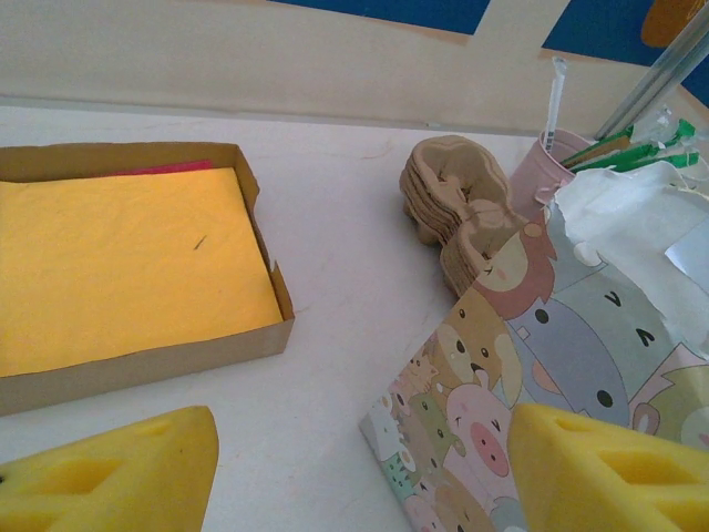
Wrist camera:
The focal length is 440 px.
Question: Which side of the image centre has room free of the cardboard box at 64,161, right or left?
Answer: right

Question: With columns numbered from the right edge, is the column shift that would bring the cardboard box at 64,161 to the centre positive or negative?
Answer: negative

